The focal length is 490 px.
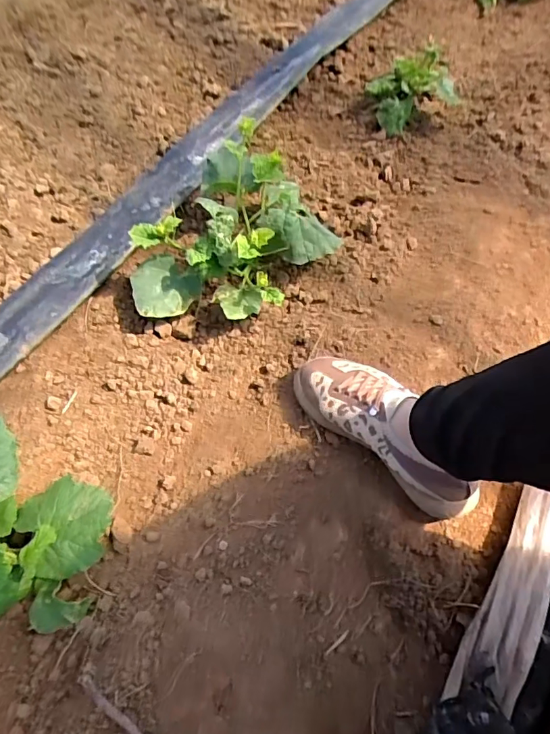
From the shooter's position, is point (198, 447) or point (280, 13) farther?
point (280, 13)

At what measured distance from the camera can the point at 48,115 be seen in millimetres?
945

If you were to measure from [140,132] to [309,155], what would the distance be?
12.88 inches

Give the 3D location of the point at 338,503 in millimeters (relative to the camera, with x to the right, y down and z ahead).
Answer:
(72, 154, 549)

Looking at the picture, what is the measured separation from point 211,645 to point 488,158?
82.4cm

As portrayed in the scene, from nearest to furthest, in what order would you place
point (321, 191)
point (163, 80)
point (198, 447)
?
point (198, 447) → point (321, 191) → point (163, 80)

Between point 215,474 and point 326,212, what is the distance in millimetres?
464

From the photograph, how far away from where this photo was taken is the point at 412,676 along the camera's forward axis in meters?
0.515

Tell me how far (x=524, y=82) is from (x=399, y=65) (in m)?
0.245

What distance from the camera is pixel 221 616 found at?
50.9 centimetres

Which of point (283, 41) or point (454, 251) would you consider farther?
point (283, 41)

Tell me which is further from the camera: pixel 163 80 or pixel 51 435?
pixel 163 80

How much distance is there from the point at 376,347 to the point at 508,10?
827mm

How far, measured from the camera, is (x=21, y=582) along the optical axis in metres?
0.526

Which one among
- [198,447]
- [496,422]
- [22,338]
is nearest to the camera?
[496,422]

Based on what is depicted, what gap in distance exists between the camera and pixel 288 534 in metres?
0.543

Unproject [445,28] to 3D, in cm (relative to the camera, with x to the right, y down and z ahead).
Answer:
(33.6, -66.6, 95.8)

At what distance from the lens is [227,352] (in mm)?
691

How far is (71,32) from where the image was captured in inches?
41.41

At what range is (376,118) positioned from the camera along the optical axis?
89.4 cm

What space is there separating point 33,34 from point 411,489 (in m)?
1.192

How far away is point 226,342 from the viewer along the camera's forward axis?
2.299 feet

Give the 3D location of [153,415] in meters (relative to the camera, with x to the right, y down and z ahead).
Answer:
(-0.162, 0.064, 0.645)
